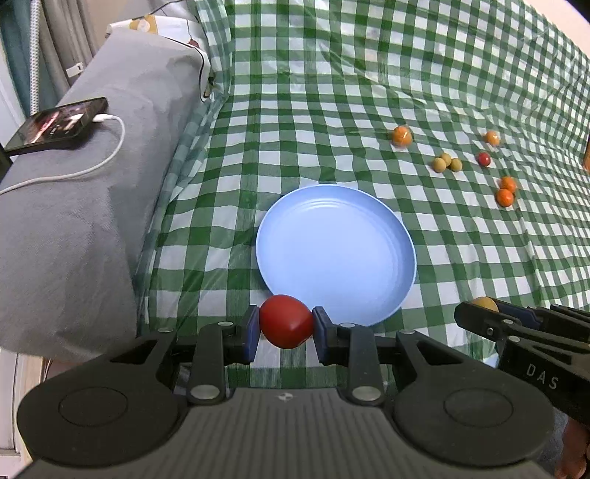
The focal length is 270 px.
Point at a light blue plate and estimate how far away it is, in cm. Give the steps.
Pixel: (332, 248)
Endpoints: (264, 216), (410, 287)
Apparent span = √((410 − 264)² + (287 − 216)²) = 162 px
True span ≈ 19.3 cm
Distance from the camera = focal length × true span ÷ apparent span = 270 × 19.3 ÷ 162 = 32.2 cm
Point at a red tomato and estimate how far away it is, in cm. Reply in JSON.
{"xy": [285, 320], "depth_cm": 13.2}
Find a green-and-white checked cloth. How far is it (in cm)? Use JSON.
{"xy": [316, 82], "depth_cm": 51.7}
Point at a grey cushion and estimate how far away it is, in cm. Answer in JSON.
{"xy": [72, 238], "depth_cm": 18.4}
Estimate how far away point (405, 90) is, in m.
0.527
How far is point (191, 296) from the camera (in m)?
0.290
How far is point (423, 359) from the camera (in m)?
0.071
